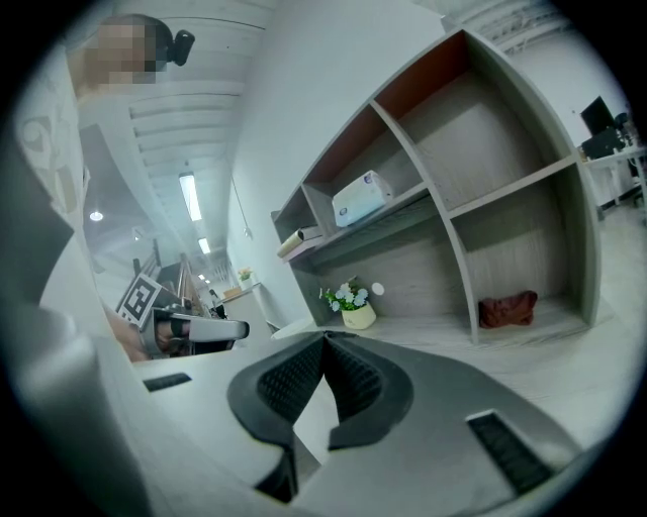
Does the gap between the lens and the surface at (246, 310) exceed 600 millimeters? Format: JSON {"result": true}
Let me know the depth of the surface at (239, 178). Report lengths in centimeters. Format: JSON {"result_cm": 145.4}
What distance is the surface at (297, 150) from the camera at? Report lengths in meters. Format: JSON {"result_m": 0.637}
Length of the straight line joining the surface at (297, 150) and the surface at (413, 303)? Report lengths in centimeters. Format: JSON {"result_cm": 79.7}
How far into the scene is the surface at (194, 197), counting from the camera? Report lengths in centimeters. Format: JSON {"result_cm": 173.6}
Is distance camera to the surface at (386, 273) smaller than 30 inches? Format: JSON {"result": true}
